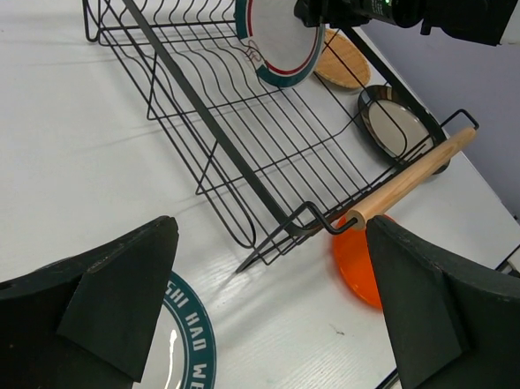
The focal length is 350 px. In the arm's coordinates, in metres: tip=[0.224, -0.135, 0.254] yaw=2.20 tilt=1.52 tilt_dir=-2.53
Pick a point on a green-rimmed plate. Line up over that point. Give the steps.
Green-rimmed plate: at (281, 28)
Going straight down, the gripper lands at: (175, 334)
Error right in the picture ≈ 0.063 m
Error up in the picture ≈ 0.415 m
Picture right, in the arm's axes = (cos(yaw), sin(yaw)) = (cos(2.20), sin(2.20)) = (-0.589, 0.808)
Picture up, in the arm's axes = (-sin(yaw), cos(yaw)) = (-0.808, -0.589)
Move = error right * picture right + error up * picture up = 0.063 * (-0.589, 0.808) + 0.415 * (-0.808, -0.589) = (-0.372, -0.194) m
Goal = tip + move = (0.224, -0.135) + (-0.372, -0.194) = (-0.148, -0.329) m
Distance to move = sqrt((-0.372)^2 + (-0.194)^2) = 0.420 m
Lined up before the move (within 0.02 m)? 0.420 >= 0.02, so no
